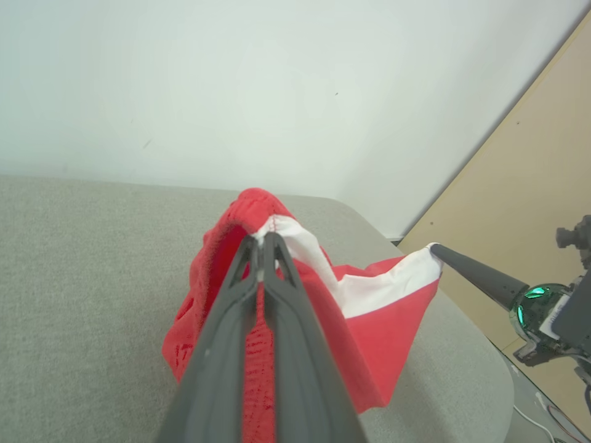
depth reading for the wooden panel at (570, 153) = 113.9 centimeters
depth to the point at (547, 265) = 120.1 centimeters
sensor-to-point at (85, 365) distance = 18.6 centimeters
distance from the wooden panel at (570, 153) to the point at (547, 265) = 40.9 centimeters
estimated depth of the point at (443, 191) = 147.1 centimeters
